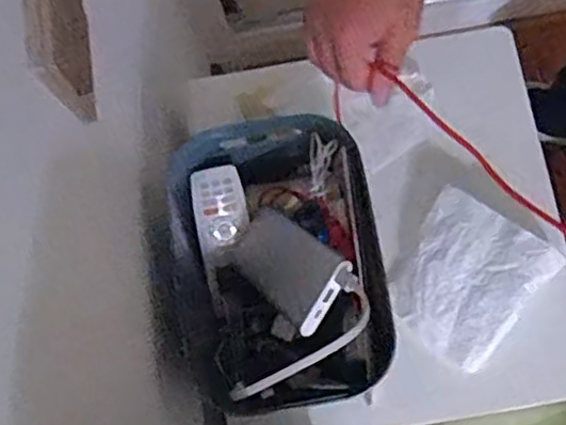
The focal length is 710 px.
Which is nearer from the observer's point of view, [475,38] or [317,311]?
[317,311]

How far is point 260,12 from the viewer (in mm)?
1312

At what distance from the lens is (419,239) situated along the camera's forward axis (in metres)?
0.745

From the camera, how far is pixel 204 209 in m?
0.712

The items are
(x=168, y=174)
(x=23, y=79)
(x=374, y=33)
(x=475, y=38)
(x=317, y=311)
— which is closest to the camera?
(x=374, y=33)

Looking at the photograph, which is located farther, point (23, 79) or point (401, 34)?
point (23, 79)

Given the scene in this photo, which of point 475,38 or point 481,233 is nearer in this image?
point 481,233

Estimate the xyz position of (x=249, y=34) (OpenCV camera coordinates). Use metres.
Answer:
(-0.062, -0.335, 1.354)

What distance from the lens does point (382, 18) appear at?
19.66 inches

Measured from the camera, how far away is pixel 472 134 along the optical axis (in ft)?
2.637

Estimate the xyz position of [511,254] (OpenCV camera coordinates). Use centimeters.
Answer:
(23.1, 4.3, 71.2)

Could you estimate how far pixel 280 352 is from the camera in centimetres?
72.6

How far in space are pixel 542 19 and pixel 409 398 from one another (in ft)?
3.022

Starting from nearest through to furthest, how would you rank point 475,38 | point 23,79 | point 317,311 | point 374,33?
point 374,33 → point 317,311 → point 475,38 → point 23,79

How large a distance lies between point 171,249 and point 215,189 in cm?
7.4

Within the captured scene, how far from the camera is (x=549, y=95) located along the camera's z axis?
1160mm

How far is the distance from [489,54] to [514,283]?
0.887 ft

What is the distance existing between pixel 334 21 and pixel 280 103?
1.082 feet

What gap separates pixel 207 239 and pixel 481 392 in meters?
0.323

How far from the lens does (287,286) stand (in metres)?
0.728

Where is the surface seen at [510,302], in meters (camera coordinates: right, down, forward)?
(0.228, 0.091, 0.709)

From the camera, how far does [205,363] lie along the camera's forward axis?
2.357ft

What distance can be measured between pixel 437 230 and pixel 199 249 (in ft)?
0.807
